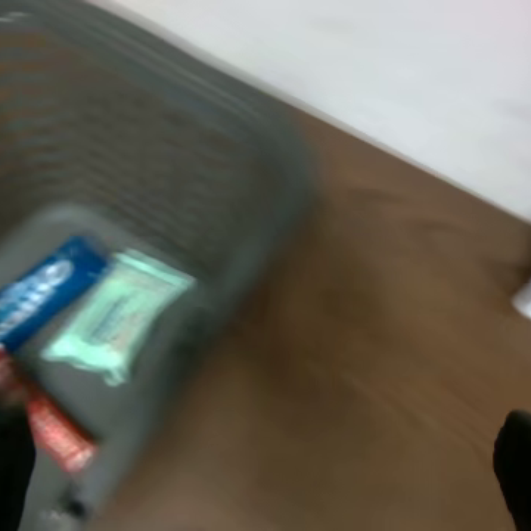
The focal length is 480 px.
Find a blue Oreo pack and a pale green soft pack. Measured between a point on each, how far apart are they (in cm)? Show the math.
Blue Oreo pack: pixel (16, 310), depth ~ 45.5 cm
Pale green soft pack: pixel (99, 339), depth ~ 45.2 cm
Offset in the image plane ~ 8.5 cm
Depth offset = 45.5 - 45.2 = 0.3 cm
Total distance = sqrt(offset in the image plane**2 + depth offset**2) = sqrt(8.5**2 + 0.3**2) = 8.5 cm
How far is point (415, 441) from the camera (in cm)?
51.4
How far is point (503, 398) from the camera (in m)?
0.552
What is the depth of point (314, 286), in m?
0.579
